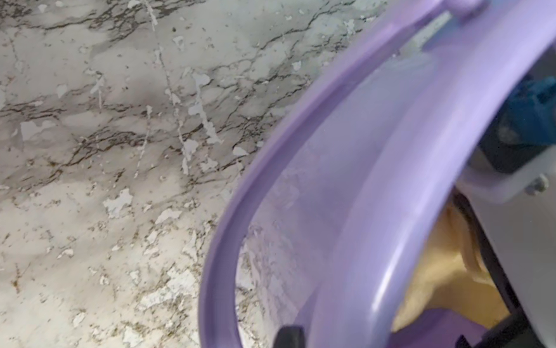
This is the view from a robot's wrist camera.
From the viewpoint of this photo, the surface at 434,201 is 6.9 cm away.
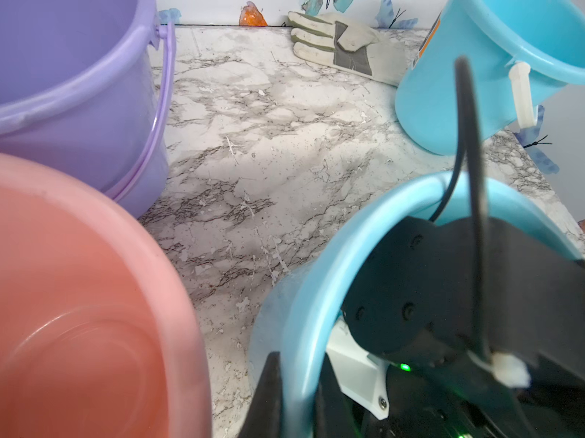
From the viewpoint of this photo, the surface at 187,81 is 37.0 cm away.
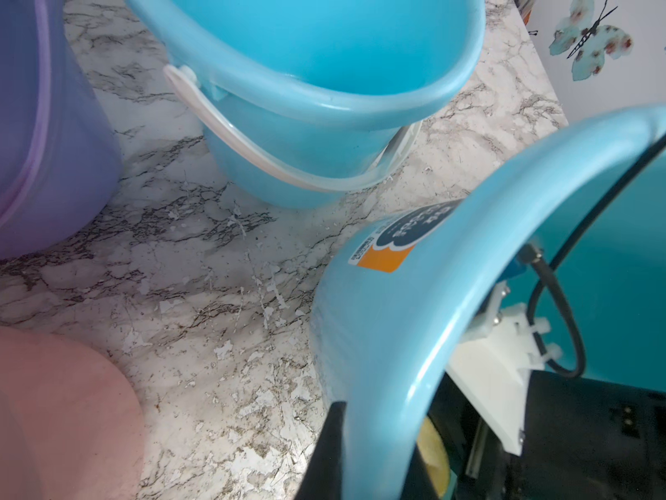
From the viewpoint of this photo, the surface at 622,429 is 9.9 cm away.
